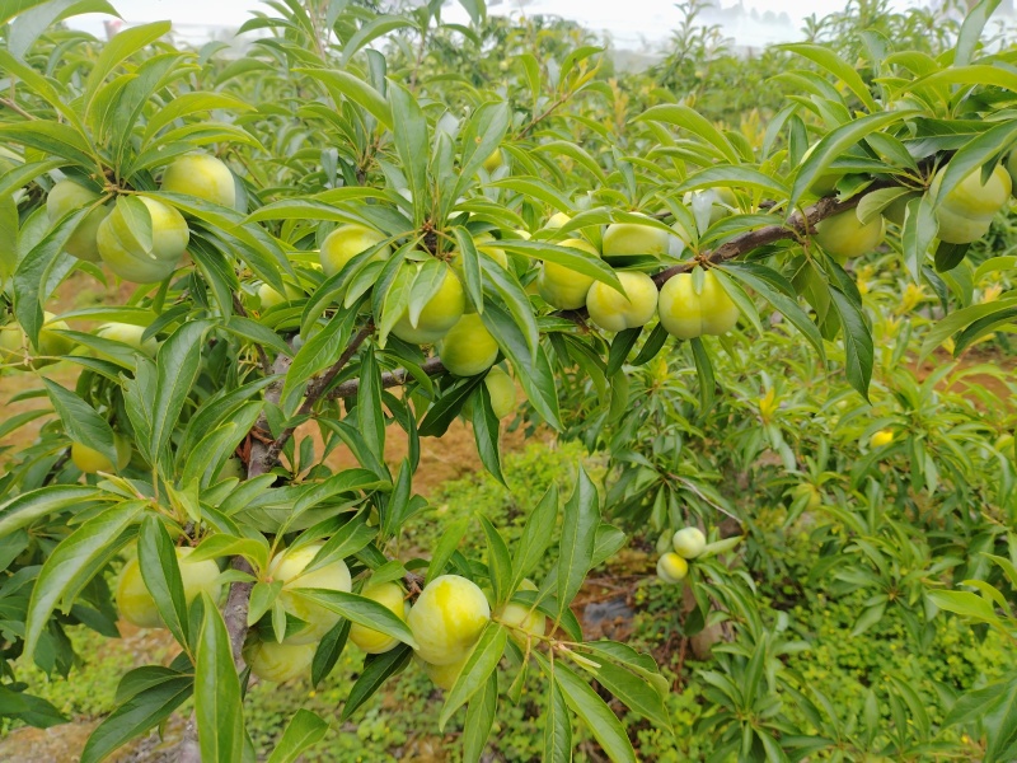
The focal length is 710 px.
The depth of the narrow lanceolate leaf seen at <76, 565> is 42 centimeters.
Of pixel <637, 247> and pixel <420, 232>, the more remote from the camera is pixel <637, 247>.
The real-world distance between the narrow lanceolate leaf seen at <76, 565> and pixel <637, 247> is approximately 46 centimeters.
The depth of pixel <919, 178> is 52 centimeters.
Pixel <694, 304> has a depth from the camera of 58 centimeters.
Going straight from pixel <420, 232> to pixel <919, 178> covers 37 centimeters.
